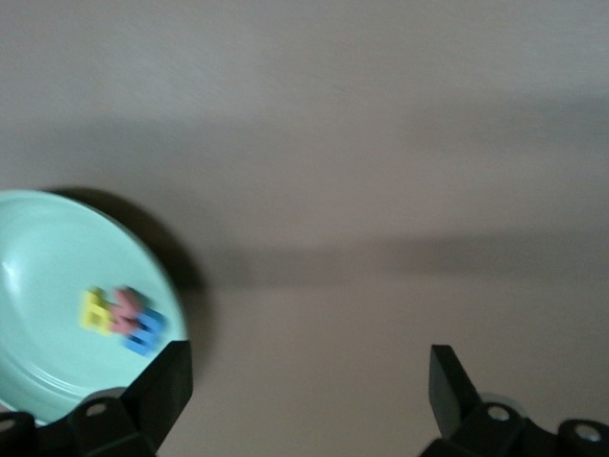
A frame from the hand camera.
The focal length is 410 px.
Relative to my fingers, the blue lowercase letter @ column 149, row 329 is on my left.
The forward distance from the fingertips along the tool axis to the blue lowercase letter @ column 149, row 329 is 14.0 cm.
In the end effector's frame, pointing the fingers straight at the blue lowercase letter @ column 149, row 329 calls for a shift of 13.3 cm left and 4.0 cm down.
